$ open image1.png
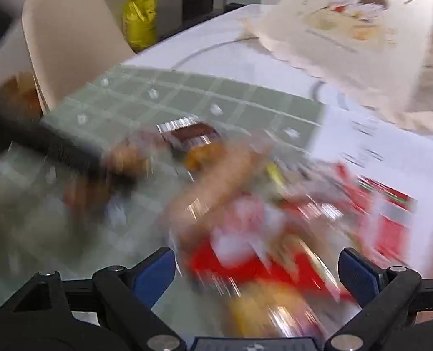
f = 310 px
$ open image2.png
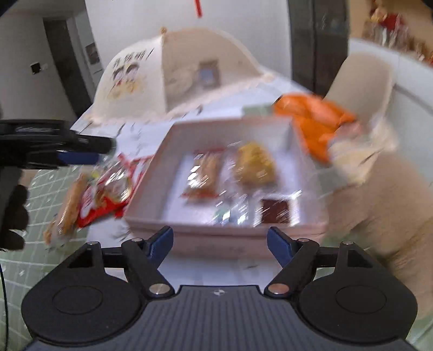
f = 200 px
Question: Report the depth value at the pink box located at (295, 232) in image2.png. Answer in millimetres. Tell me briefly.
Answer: It's 166 millimetres away.

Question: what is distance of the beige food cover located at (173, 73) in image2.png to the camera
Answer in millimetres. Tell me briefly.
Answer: 569 millimetres, roughly.

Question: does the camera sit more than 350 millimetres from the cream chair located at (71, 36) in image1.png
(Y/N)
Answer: Y

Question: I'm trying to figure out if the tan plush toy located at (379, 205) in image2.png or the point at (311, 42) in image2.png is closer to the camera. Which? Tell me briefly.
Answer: I'd say the tan plush toy located at (379, 205) in image2.png.

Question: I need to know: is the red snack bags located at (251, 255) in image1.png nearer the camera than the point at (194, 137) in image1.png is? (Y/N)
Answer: Y

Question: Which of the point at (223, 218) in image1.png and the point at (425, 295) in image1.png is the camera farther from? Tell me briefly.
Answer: The point at (223, 218) in image1.png, by depth.

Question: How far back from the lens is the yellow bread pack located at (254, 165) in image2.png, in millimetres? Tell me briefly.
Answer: Looks like 275 millimetres.

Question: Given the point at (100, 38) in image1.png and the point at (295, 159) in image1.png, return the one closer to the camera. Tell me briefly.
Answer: The nearer one is the point at (295, 159) in image1.png.

